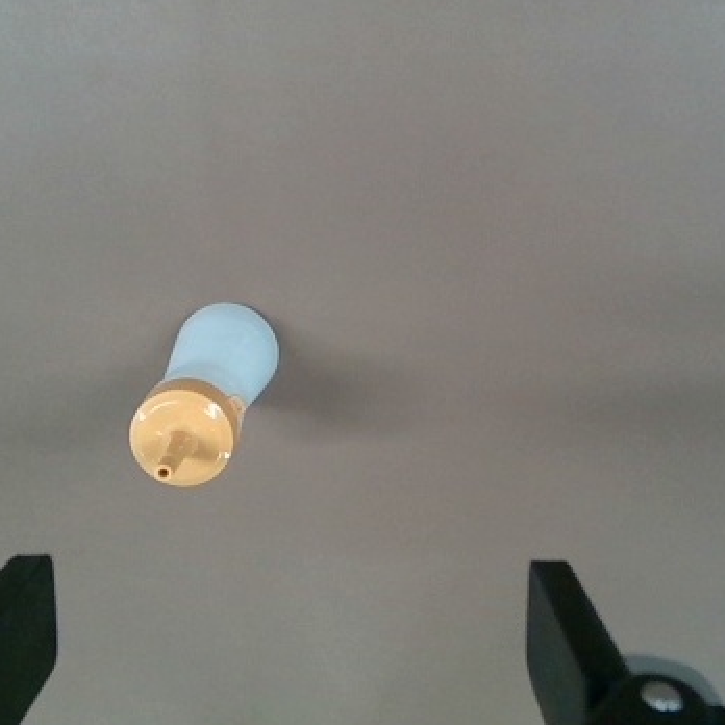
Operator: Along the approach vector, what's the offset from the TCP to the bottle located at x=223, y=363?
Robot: The bottle located at x=223, y=363: 11.7 in.
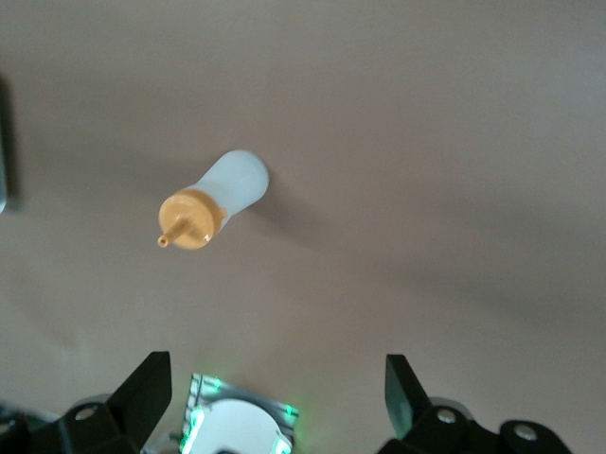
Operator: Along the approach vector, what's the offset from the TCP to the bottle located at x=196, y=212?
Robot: The bottle located at x=196, y=212: 6.2 in.
